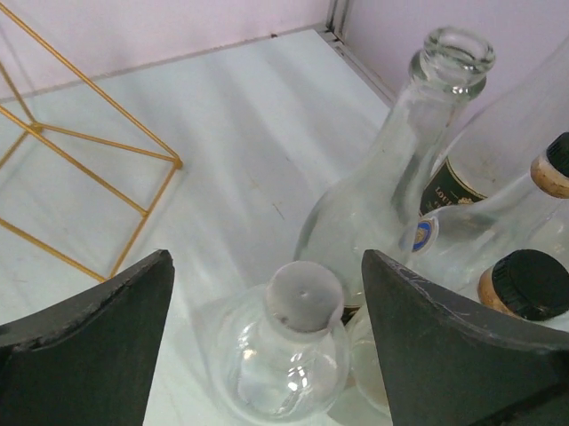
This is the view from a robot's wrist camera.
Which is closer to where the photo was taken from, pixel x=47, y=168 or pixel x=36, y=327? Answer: pixel x=36, y=327
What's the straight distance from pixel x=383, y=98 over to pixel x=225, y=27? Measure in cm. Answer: ~28 centimeters
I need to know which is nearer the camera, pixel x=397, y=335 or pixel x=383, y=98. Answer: pixel x=397, y=335
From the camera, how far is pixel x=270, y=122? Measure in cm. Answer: ~54 centimeters
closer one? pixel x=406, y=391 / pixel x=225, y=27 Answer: pixel x=406, y=391
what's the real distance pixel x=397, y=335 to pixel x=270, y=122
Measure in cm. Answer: ~47 centimeters
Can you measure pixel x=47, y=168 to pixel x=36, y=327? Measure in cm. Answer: ~46 centimeters
